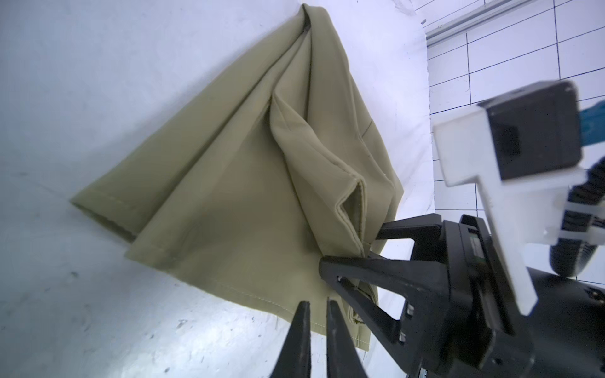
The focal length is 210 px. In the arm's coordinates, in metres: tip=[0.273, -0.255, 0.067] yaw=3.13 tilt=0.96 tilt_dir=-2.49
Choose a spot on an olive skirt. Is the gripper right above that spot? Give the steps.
Olive skirt: at (229, 196)
Spot straight below the gripper: (243, 283)
Offset right in the picture: about -0.012 m
Offset up in the picture: about 0.050 m
Picture right, in the arm's axes = (cos(yaw), sin(yaw)) = (cos(3.13), sin(3.13)) = (-1.000, 0.012)
Picture up, in the arm's axes = (-sin(yaw), cos(yaw)) = (-0.012, -1.000)
Move = offset right * picture right + offset up * picture up = -0.012 * (-1.000, 0.012) + 0.050 * (-0.012, -1.000) = (0.011, -0.050) m
Goal = tip + move = (0.273, -0.255) + (0.011, -0.050) = (0.284, -0.305) m
Length of the move = sqrt(0.011^2 + (-0.050)^2) = 0.051 m
Lined up (within 0.02 m)? 0.051 >= 0.02, so no
